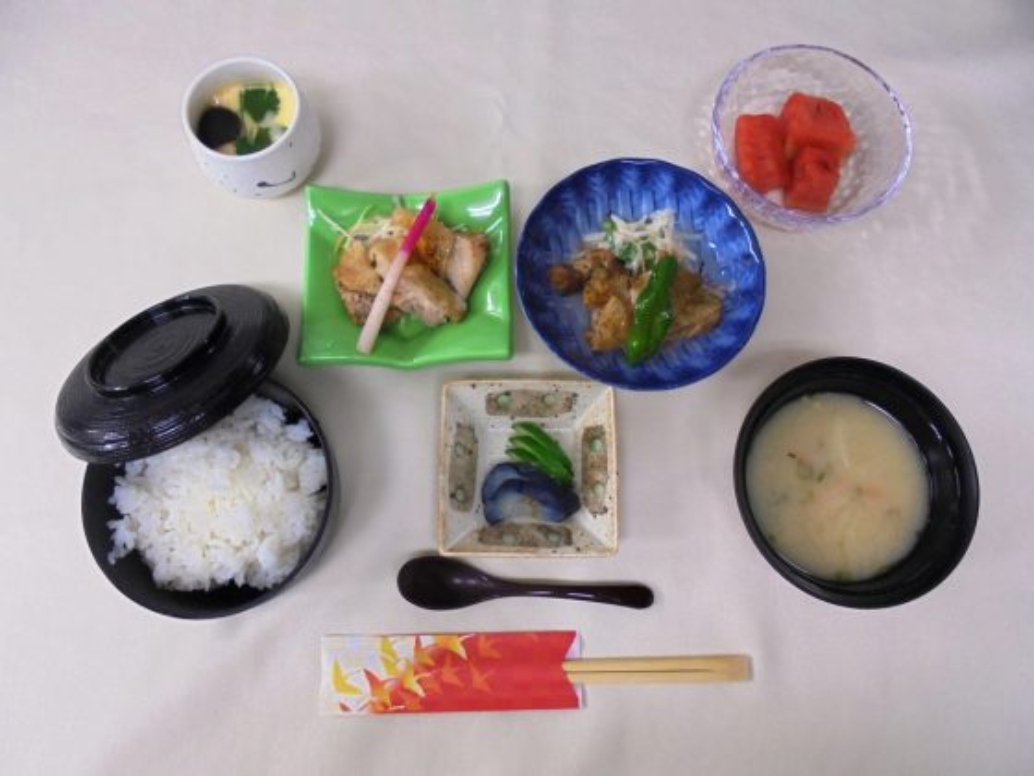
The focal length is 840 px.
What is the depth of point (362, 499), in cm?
42.0
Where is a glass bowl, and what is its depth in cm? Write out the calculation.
Position in the image: (829, 84)
Opposite edges: (721, 87), (907, 172)
Size in the image = √((907 − 721)² + (172 − 87)²) = 205 px
Physical size ≈ 11.4 cm
Distance from the camera = focal length × physical size / size in the image = 840 × 11.4 / 205 = 46.7 cm
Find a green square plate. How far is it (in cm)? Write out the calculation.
Position in the image: (408, 329)
Opposite edges: (301, 292), (508, 274)
Size in the image = √((508 − 301)² + (292 − 274)²) = 208 px
Physical size ≈ 10.5 cm
Distance from the camera = focal length × physical size / size in the image = 840 × 10.5 / 208 = 42.4 cm
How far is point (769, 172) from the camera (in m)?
0.445
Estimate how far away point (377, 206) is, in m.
0.444
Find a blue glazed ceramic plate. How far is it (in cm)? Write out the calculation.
Position in the image: (628, 202)
Opposite edges: (523, 231), (763, 305)
Size in the image = √((763 − 523)² + (305 − 231)²) = 251 px
Physical size ≈ 13.0 cm
Distance from the camera = focal length × physical size / size in the image = 840 × 13.0 / 251 = 43.5 cm
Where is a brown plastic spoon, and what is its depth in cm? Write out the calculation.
Position in the image: (486, 586)
Opposite edges: (399, 581), (652, 597)
Size in the image = √((652 − 399)² + (597 − 581)²) = 254 px
Physical size ≈ 12.1 cm
Distance from the camera = focal length × physical size / size in the image = 840 × 12.1 / 254 = 40.0 cm
